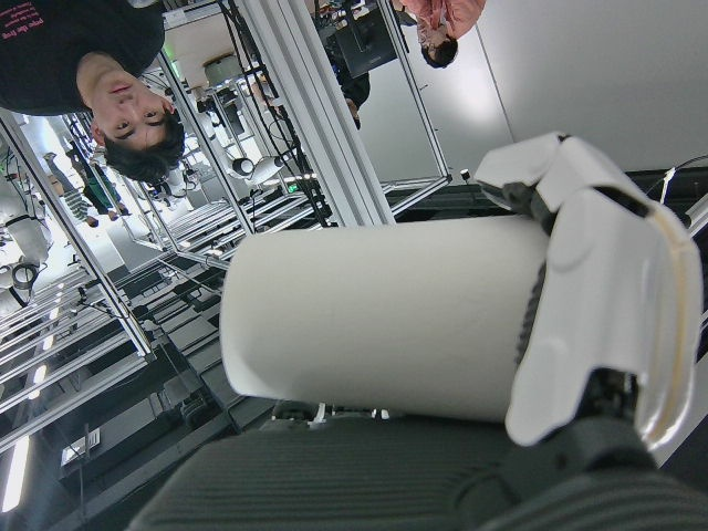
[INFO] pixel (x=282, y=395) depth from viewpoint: 0.140m
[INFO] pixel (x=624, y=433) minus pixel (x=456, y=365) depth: -0.035m
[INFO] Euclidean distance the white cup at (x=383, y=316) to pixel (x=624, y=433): 0.056m
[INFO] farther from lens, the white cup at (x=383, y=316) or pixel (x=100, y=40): pixel (x=100, y=40)
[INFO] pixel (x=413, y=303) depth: 0.120m
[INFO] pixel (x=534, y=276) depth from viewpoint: 0.111m
